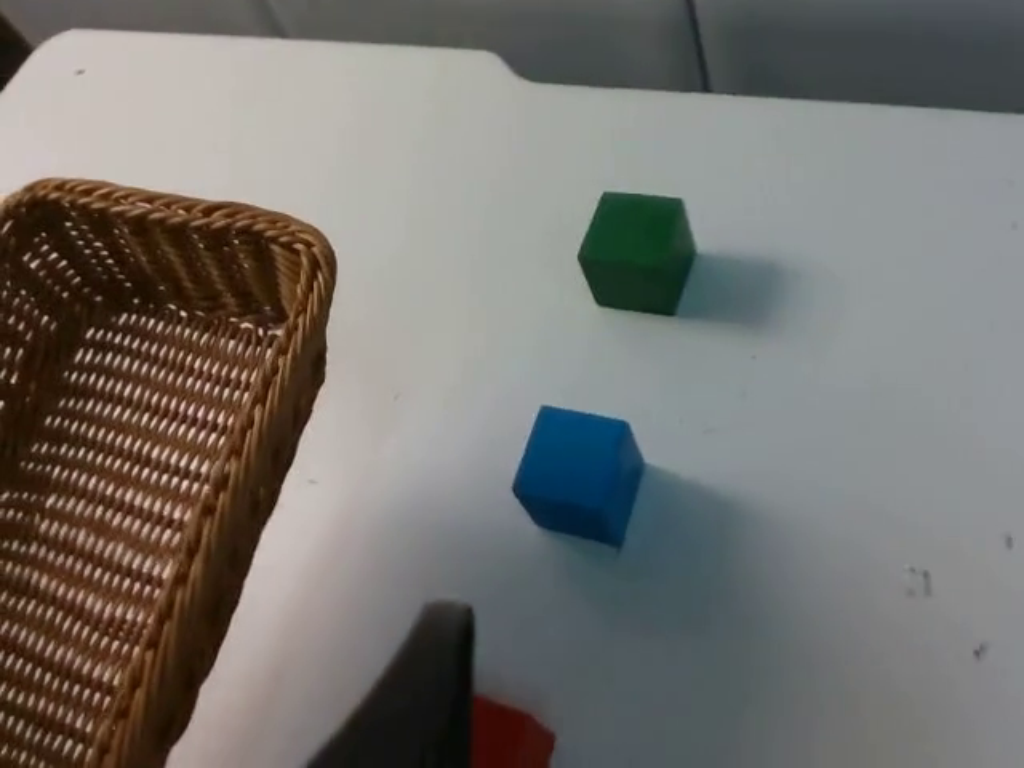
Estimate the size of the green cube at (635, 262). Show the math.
Physical size ≈ 6.7 cm
Endpoints: (630, 310), (644, 196)
Size in pixels = √((644 − 630)² + (310 − 196)²) = 115 px
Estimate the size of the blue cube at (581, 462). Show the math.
Physical size ≈ 6.4 cm
Endpoints: (563, 531), (595, 414)
Size in pixels = √((595 − 563)² + (531 − 414)²) = 121 px
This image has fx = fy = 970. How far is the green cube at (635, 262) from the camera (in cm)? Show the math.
Distance from the camera = focal length × physical size ÷ size in pixels = 970 × 6.7 ÷ 115 = 56.5 cm
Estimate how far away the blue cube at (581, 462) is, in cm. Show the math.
Distance from the camera = focal length × physical size ÷ size in pixels = 970 × 6.4 ÷ 121 = 51.3 cm
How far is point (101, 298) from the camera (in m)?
0.506
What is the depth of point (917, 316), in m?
0.531
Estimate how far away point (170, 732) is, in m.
0.367
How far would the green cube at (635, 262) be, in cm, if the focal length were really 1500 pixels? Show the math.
Distance from the camera = focal length × physical size ÷ size in pixels = 1500 × 6.7 ÷ 115 = 87.4 cm
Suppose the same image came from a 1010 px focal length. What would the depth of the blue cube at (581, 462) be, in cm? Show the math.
Distance from the camera = focal length × physical size ÷ size in pixels = 1010 × 6.4 ÷ 121 = 53.4 cm
